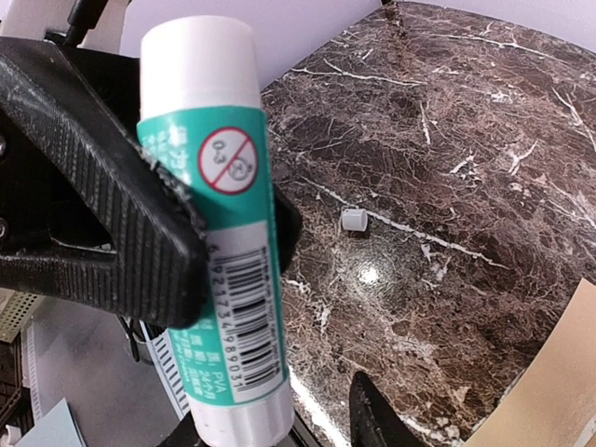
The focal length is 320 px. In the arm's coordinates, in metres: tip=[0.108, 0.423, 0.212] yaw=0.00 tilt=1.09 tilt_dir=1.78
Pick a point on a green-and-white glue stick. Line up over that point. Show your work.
Green-and-white glue stick: at (219, 232)
Going straight down, the gripper lands at: (290, 386)
Gap right in the picture ≈ 0.015 m (measured in the arm's xy plane; from this camera angle, the point appears left of the landing spot)
Gap up in the picture ≈ 0.016 m
Picture right, in the arm's axes = (cos(yaw), sin(yaw)) = (cos(0.00), sin(0.00)) = (1.000, 0.000)
Picture up, in the arm's axes = (-sin(yaw), cos(yaw)) = (0.000, 1.000)
Move = gap right × picture right + gap up × picture up = 0.015 × (1.000, 0.000) + 0.016 × (0.000, 1.000) = (0.015, 0.016) m
Target = tip + move = (0.108, 0.423) + (0.015, 0.016) = (0.123, 0.439) m
Length of the move = √(0.015² + 0.016²) = 0.022 m
Lined up before the move (within 0.02 m)? 0.022 ≥ 0.02, so no
